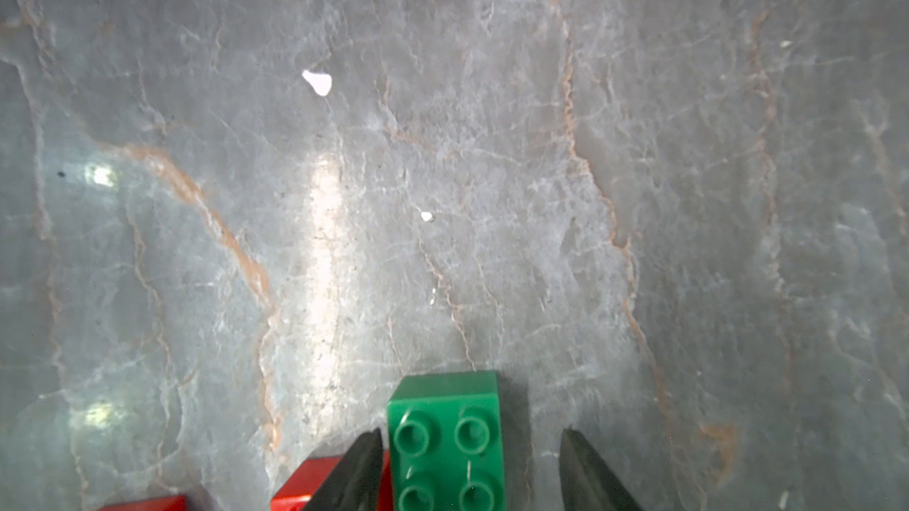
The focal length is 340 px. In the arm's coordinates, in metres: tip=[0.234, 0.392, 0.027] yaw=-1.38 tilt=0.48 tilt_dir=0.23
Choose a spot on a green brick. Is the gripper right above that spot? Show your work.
Green brick: pixel (447, 476)
Where the gripper would land: (475, 449)
Error right in the image ≈ -0.007 m
Error up in the image ≈ -0.004 m
Image right, in the arm's axes = (cos(yaw), sin(yaw)) = (cos(-1.38), sin(-1.38)) = (0.190, -0.982)
Image up, in the arm's axes = (-sin(yaw), cos(yaw)) = (0.982, 0.190)
Move = error right * image right + error up * image up = -0.007 * (0.190, -0.982) + (-0.004) * (0.982, 0.190) = (-0.005, 0.006) m
Target = tip + move = (0.234, 0.392) + (-0.005, 0.006) = (0.229, 0.398) m
Length of the move = sqrt((-0.005)^2 + 0.006^2) = 0.008 m
Lined up (within 0.02 m)? 0.008 < 0.02, so yes
